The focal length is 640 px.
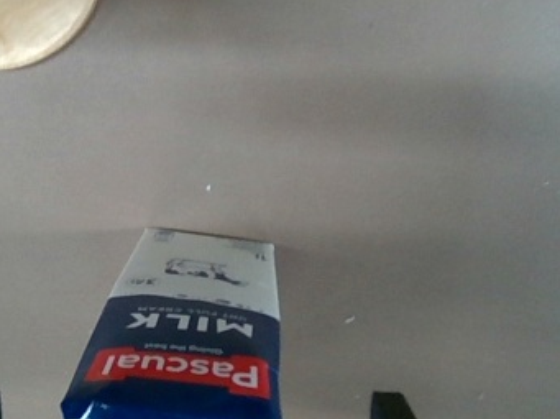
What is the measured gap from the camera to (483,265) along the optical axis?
38.2 cm

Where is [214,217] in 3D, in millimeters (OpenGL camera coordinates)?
(-38, -5, -365)

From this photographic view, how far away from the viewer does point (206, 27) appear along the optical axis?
33.9 cm

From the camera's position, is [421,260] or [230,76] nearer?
[230,76]

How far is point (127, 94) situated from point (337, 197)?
0.131m

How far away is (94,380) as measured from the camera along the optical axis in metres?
0.194

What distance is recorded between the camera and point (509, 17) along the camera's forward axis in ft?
1.141

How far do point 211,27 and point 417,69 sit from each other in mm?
115

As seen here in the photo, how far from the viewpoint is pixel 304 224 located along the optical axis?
36.9 centimetres

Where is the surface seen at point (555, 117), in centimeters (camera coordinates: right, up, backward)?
(15.2, 5.1, -36.3)

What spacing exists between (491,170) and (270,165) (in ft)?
0.409

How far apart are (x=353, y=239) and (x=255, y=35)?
0.128 m

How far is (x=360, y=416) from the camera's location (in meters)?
0.401

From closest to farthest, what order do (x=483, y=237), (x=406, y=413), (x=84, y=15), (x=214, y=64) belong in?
(x=406, y=413) < (x=84, y=15) < (x=214, y=64) < (x=483, y=237)

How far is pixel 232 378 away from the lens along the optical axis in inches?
8.11

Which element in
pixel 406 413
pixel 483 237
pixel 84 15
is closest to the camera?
pixel 406 413

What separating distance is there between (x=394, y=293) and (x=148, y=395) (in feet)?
0.722

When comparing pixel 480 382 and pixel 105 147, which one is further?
pixel 480 382

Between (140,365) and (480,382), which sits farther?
(480,382)

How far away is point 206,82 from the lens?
1.134ft

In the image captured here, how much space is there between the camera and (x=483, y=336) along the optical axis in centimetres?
39.3

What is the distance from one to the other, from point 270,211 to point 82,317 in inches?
5.09

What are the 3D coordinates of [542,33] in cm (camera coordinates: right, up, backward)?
(14.1, 9.5, -35.1)
